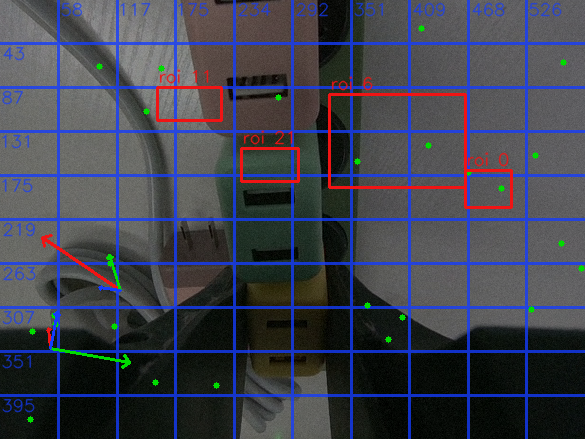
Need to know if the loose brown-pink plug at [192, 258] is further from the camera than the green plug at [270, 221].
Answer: yes
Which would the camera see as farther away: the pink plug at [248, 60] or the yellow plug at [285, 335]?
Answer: That would be the yellow plug.
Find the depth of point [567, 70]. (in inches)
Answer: I'd estimate 5.8 in.
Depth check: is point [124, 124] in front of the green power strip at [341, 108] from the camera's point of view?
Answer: no
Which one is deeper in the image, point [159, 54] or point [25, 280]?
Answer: Point [25, 280] is deeper.
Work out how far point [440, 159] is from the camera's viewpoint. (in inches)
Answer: It's about 6.6 in away.
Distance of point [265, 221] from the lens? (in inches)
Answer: Depth: 3.7 in.
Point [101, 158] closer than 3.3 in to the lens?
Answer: no
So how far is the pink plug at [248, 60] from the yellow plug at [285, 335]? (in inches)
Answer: ~3.1 in
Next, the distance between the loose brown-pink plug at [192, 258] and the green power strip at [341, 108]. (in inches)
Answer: 3.8 in or so.
